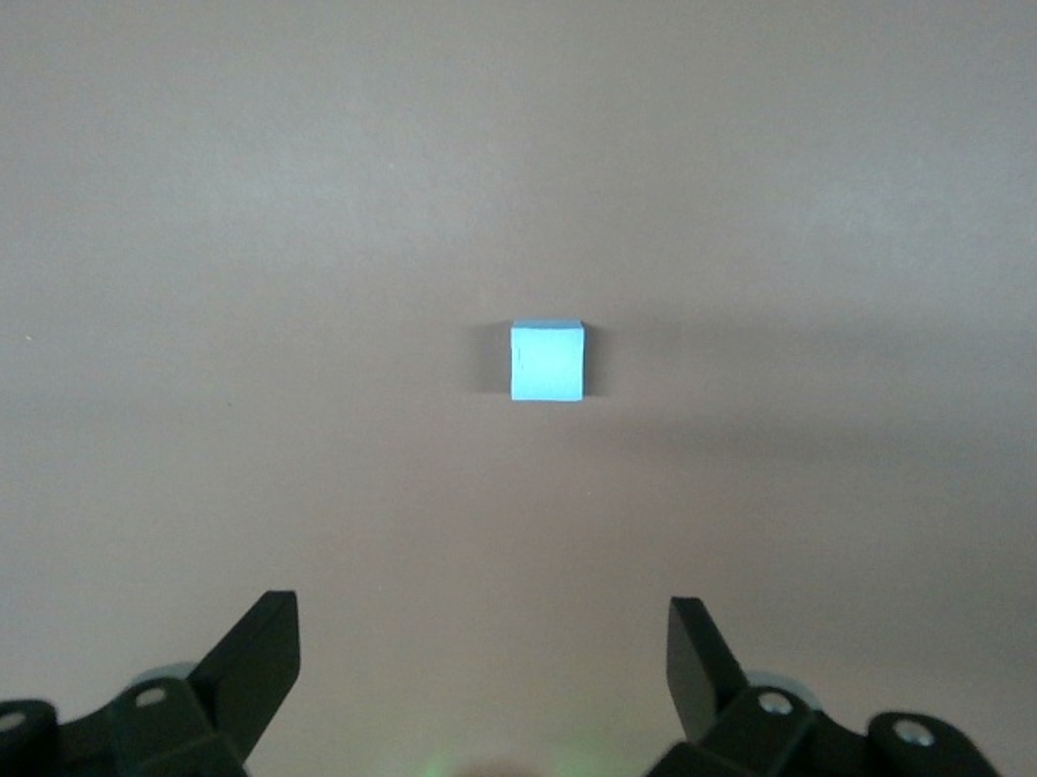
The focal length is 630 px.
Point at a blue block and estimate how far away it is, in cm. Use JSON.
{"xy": [545, 347], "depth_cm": 52.1}
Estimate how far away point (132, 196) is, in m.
0.558
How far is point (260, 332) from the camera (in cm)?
58.0
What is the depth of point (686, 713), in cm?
13.4
